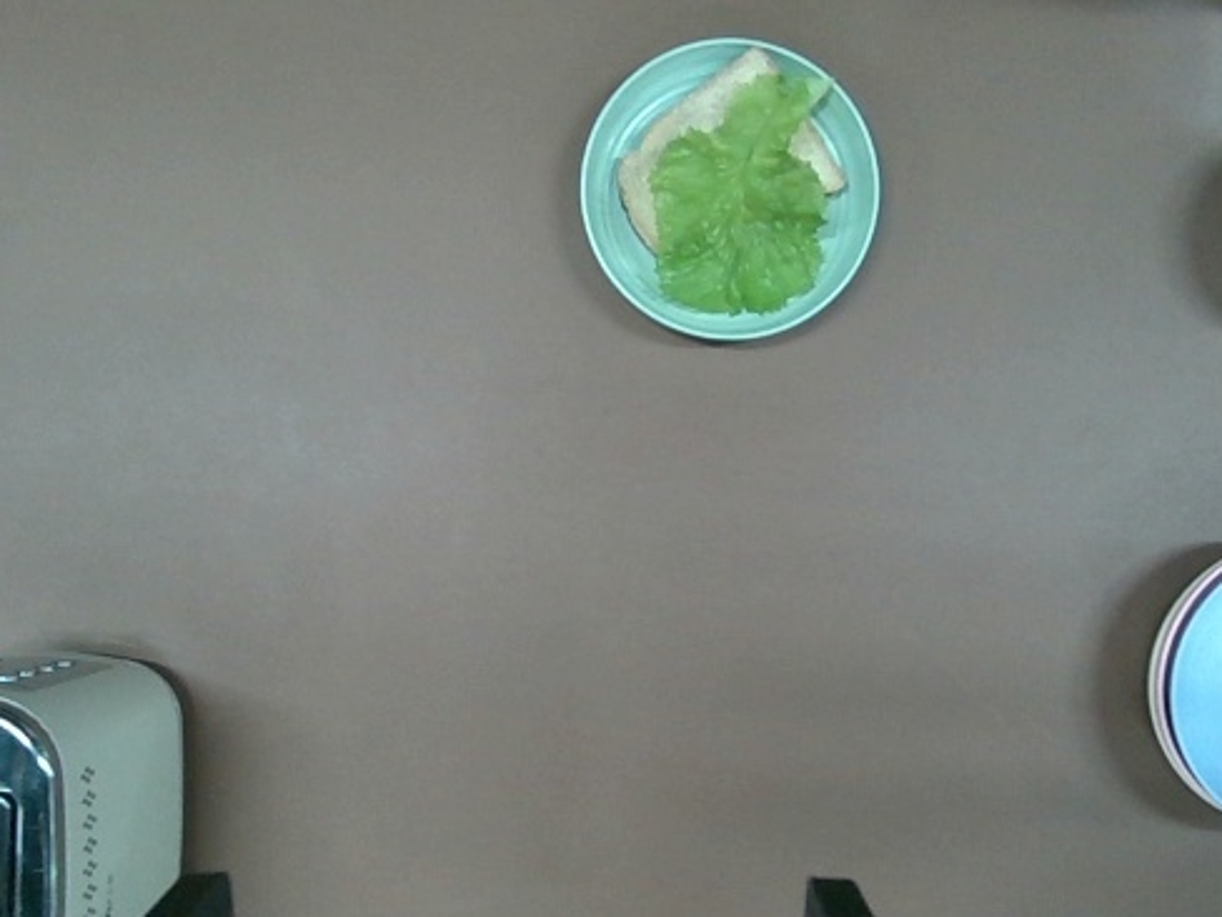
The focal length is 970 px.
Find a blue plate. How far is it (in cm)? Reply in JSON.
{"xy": [652, 93], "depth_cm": 64.9}
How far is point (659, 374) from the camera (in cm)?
67.1
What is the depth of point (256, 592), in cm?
67.5
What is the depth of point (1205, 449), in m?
0.676
